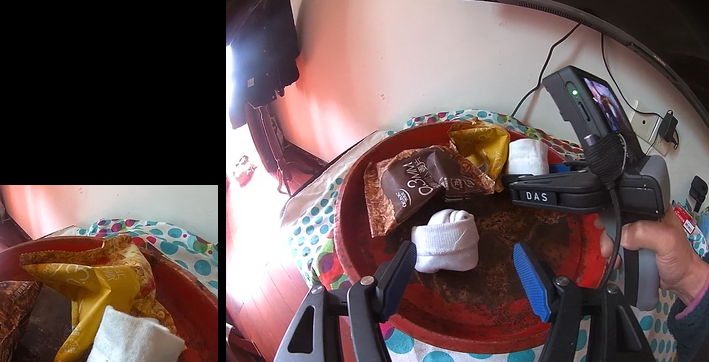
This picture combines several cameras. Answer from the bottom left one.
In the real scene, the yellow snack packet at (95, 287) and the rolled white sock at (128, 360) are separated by 2.2 inches, point to point.
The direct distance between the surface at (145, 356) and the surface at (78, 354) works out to 1.7 inches.
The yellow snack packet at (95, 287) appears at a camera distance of 4.6 inches.
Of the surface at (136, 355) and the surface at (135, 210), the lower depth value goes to the surface at (136, 355).
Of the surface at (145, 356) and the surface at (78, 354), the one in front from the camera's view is the surface at (145, 356).
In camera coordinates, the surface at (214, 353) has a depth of 5.3 inches.
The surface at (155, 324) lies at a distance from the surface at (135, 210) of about 16.6 inches.
